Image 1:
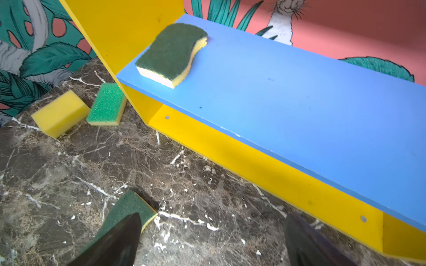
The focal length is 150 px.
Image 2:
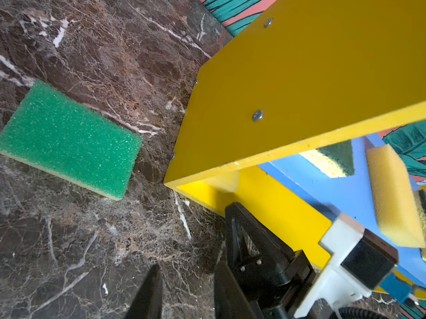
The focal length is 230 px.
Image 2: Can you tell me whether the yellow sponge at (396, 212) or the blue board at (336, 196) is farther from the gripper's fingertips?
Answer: The yellow sponge
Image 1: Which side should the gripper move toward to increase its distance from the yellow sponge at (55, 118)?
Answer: Right
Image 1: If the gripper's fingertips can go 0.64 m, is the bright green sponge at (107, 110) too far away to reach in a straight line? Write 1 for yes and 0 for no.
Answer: 0
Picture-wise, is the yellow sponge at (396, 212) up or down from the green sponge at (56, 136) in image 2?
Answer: Down
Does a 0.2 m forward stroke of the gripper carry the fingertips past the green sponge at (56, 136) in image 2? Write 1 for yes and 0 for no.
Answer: 1
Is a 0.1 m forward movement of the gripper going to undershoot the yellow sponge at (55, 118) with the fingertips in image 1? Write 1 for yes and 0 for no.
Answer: 1
